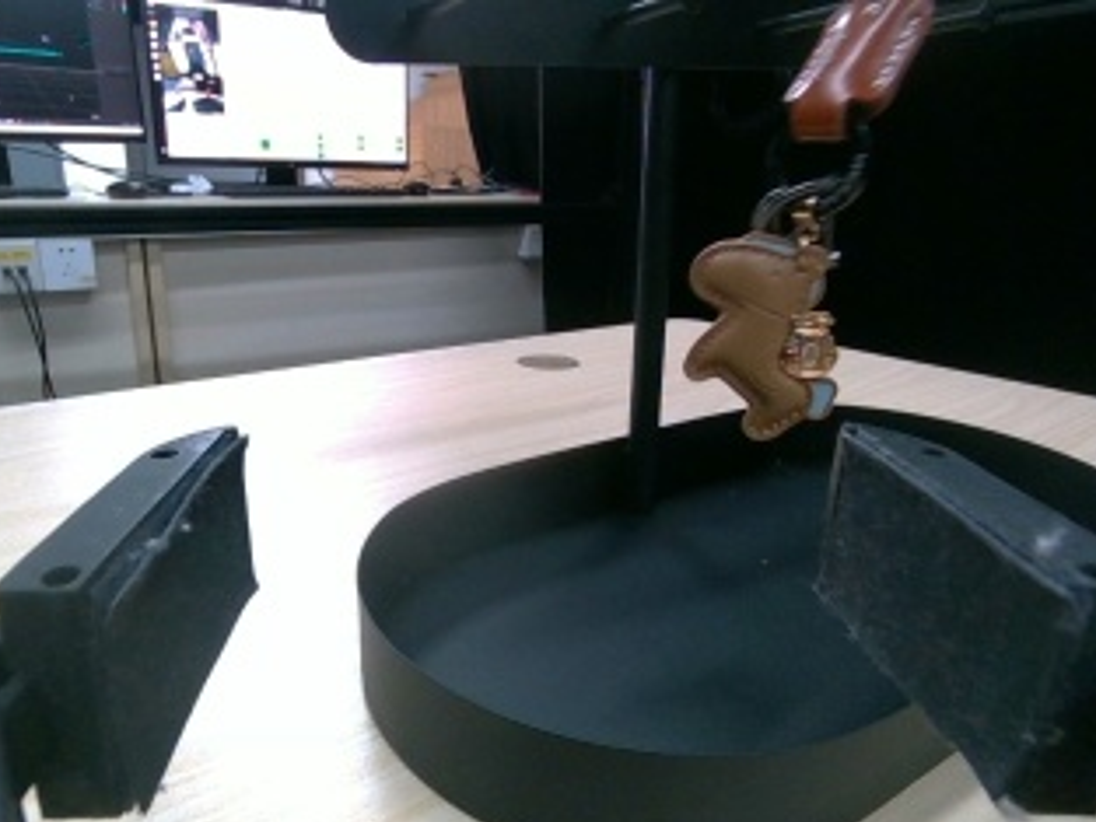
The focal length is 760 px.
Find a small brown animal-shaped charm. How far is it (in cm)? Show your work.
Position in the image: (765, 348)
Opposite edges: (759, 232), (759, 438)
Span in the image = 438 - 232 = 206 px
Physical span ≈ 6.1 cm
Depth = focal length × physical span / span in the image = 760 × 6.1 / 206 = 22.5 cm
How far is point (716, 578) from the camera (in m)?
0.263
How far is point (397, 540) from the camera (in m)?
0.242
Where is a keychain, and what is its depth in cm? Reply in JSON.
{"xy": [758, 274], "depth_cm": 21.1}
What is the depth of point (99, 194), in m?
1.315
